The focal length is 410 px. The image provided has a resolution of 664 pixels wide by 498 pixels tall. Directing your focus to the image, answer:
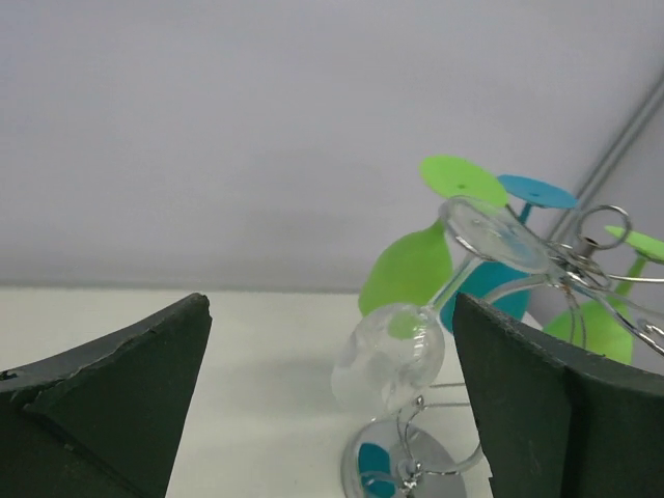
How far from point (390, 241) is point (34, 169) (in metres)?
0.532

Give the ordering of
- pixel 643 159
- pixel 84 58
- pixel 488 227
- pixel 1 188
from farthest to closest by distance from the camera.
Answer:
pixel 643 159
pixel 1 188
pixel 84 58
pixel 488 227

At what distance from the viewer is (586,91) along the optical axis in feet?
2.309

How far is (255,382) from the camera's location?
0.514 metres

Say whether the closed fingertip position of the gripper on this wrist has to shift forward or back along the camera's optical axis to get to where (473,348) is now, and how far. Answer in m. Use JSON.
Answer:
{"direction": "back", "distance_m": 0.023}

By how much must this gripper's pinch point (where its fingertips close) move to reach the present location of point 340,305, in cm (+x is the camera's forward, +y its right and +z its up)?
(55.1, 1.4, -7.2)

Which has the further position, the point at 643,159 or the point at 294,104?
the point at 643,159

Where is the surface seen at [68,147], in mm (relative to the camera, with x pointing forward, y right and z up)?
(464, -304, 121)

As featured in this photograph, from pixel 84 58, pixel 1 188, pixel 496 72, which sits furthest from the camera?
pixel 496 72

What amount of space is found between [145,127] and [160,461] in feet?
1.514

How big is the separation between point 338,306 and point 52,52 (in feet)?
1.665

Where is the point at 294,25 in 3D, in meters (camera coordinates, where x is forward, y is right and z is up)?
(0.473, -0.045, 0.267)

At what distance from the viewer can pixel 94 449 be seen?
3.08 inches

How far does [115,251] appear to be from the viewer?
0.558 metres

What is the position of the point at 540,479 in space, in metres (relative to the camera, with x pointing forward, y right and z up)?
(0.086, 0.044, -0.049)

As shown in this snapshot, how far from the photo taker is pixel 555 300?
2.912 ft

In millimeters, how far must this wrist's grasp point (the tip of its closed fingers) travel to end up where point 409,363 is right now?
178

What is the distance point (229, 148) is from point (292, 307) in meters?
0.265

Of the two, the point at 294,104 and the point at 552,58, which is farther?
the point at 552,58

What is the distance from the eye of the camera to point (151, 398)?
0.102m

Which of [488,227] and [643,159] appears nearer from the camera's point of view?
[488,227]

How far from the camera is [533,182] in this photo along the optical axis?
15.74 inches

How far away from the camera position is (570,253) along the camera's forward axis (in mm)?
297

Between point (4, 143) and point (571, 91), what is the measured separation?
32.42 inches

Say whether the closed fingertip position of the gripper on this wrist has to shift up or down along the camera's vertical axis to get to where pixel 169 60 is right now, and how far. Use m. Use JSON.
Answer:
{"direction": "up", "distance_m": 0.232}

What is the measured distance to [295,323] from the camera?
2.057ft

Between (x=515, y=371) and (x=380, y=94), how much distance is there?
0.529 meters
